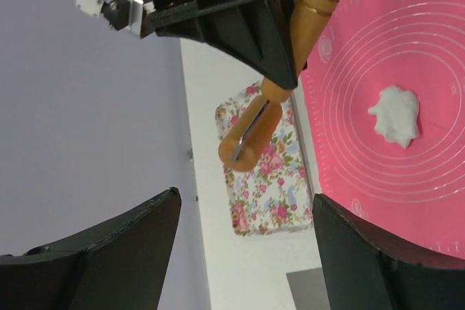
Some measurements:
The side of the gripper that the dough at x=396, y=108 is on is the right.
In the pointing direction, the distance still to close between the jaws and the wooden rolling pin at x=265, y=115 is 12.0 cm.
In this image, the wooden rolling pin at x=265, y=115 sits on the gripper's right.
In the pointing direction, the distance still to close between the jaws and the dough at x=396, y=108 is 22.2 cm.
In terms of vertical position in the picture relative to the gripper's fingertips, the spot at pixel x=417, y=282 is further down.
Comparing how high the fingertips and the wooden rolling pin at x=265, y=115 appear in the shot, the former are lower.
